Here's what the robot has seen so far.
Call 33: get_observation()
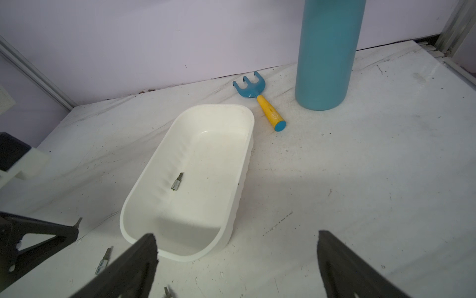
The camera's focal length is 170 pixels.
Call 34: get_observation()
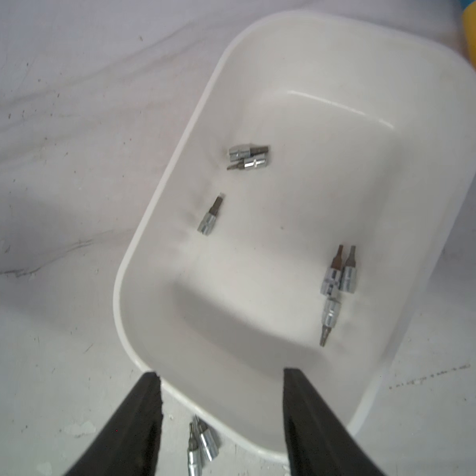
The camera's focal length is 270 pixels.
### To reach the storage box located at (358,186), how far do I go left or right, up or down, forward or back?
Right: 110 millimeters; up: 24 millimeters; forward: 145 millimeters.

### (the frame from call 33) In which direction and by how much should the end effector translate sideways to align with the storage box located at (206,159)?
Left: 61 millimeters.

